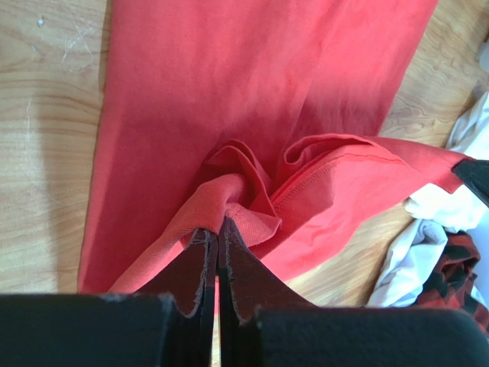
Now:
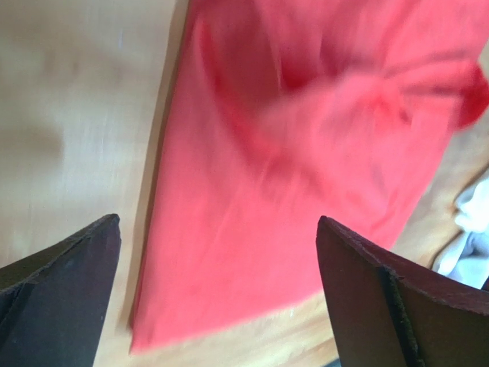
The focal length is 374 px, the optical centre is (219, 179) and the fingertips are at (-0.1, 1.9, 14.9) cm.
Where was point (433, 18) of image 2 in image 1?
[367, 11]
